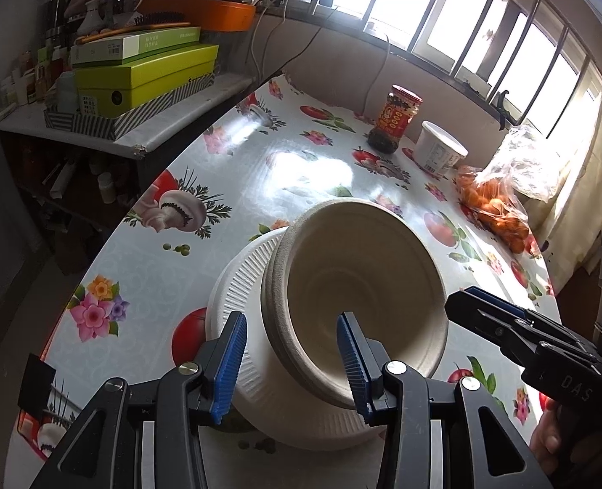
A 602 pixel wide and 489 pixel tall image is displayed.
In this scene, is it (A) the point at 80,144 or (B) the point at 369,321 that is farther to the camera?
(A) the point at 80,144

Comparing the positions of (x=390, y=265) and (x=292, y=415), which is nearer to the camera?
(x=292, y=415)

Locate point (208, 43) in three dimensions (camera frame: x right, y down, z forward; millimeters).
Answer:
(-197, -448, 415)

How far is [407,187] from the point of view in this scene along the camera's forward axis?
41.1cm

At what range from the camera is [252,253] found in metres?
0.192

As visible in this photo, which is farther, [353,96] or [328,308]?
[353,96]

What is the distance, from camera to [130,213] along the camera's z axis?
202mm

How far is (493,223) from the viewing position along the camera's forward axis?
0.439 metres

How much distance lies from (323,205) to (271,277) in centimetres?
5.6

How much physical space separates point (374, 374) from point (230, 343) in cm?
5.6

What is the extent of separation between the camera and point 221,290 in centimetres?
16.7

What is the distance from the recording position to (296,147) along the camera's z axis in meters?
0.380

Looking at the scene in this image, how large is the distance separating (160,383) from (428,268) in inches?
7.05

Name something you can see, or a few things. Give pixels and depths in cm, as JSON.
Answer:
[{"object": "plates", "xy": [245, 274], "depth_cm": 18.2}]

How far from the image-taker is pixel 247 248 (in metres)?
0.193

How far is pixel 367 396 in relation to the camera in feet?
0.223

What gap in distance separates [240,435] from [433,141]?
1.841ft

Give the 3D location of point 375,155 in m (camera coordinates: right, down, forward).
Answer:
(0.141, -0.170, 0.457)
